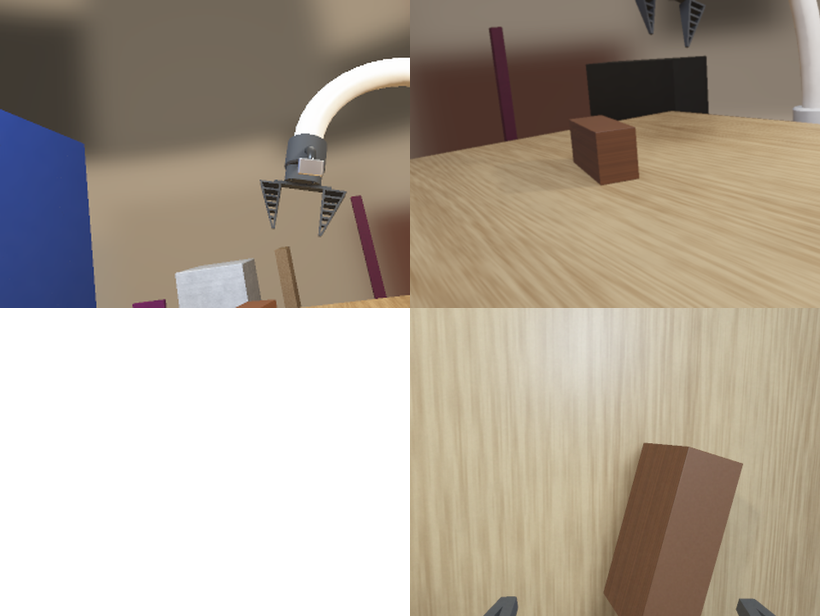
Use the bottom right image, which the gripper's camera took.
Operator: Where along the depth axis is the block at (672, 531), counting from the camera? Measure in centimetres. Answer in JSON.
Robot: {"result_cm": 22.8}
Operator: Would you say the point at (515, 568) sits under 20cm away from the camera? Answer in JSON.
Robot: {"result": false}
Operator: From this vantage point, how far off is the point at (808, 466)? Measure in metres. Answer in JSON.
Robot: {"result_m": 0.388}
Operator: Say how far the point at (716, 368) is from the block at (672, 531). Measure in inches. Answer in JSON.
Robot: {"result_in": 7.5}
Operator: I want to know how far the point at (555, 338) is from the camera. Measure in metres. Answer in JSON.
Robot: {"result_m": 0.248}
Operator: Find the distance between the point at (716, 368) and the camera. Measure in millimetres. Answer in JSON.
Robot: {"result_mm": 317}
